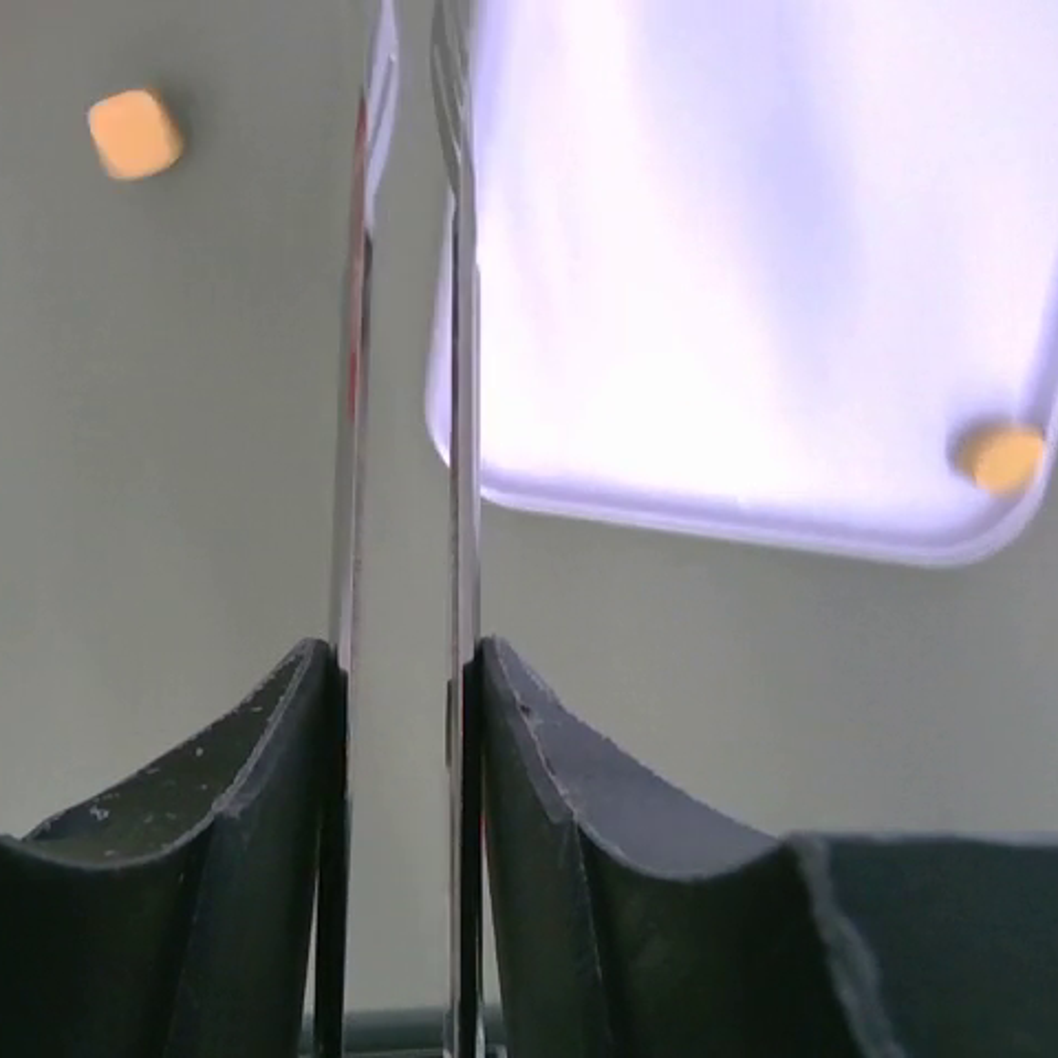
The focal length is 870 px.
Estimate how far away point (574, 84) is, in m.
0.300
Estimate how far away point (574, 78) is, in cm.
30.0
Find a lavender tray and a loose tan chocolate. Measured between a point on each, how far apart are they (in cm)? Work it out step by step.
Lavender tray: pixel (779, 265), depth ≈ 30.8 cm
Loose tan chocolate: pixel (133, 133), depth ≈ 30.4 cm
Gap in the image plane ≈ 23.5 cm
Depth gap = 30.8 - 30.4 = 0.4 cm
Total distance = √(gap in the image plane² + depth gap²) = √(23.5² + 0.4²) = 23.5 cm
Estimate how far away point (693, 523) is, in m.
0.325
